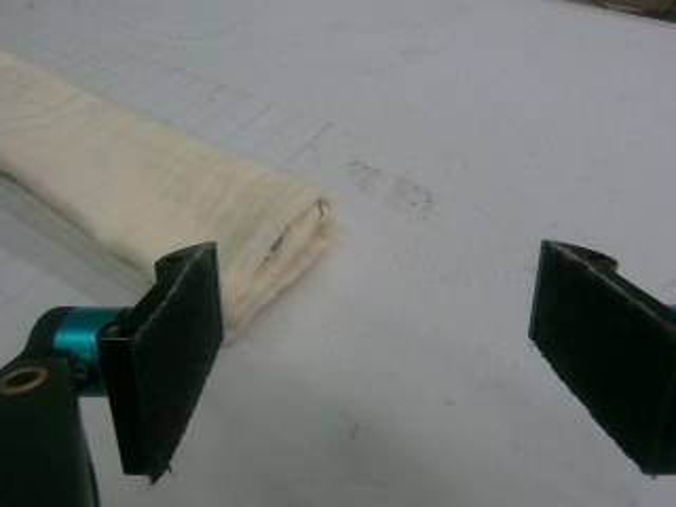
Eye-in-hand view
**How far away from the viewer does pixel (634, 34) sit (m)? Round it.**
Somewhere near 0.35 meters.

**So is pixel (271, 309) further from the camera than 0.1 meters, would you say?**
yes

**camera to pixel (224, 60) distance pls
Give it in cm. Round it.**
The depth is 30 centimeters.

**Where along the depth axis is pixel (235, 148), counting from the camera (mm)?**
About 238 millimeters from the camera.

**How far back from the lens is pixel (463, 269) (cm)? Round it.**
Maybe 19 centimeters.

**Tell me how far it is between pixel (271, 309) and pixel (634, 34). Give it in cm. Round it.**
The distance is about 36 centimeters.

